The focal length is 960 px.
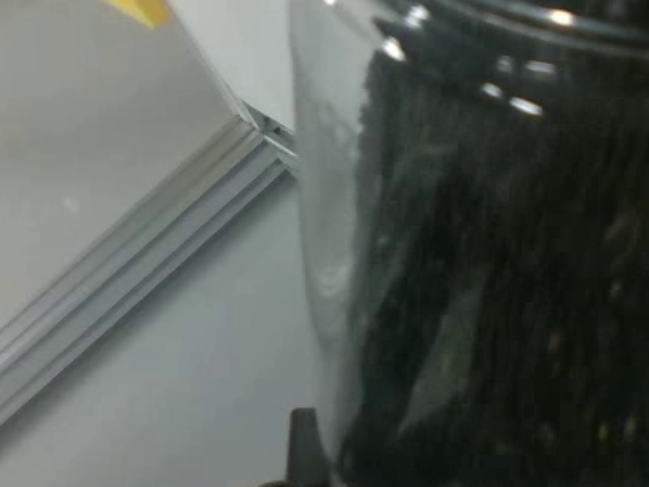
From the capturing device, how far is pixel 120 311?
0.999 m

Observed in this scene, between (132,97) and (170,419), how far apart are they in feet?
1.744

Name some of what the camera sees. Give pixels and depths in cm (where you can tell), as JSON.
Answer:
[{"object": "dark fill", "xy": [546, 341]}, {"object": "tube", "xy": [546, 214]}, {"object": "aluminium rail", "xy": [37, 357], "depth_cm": 97.1}]

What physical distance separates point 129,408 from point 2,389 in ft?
0.461

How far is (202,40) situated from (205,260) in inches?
11.98

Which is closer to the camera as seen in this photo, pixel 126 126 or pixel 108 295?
pixel 108 295

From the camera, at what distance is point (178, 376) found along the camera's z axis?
92.2cm

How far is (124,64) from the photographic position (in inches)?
51.88

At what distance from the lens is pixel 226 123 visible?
105.6cm

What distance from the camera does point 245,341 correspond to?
91.6cm

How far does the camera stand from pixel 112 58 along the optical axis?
4.372ft

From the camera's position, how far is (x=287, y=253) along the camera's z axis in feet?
3.198

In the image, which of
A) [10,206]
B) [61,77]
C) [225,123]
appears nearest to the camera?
[225,123]

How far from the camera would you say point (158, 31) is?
1339 millimetres

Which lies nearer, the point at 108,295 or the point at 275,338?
the point at 275,338

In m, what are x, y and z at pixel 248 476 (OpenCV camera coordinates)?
(-0.064, 0.197, 0.807)

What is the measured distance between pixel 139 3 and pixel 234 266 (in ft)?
0.906

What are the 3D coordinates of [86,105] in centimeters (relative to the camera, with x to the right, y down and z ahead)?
(-31.7, -18.4, 128.8)
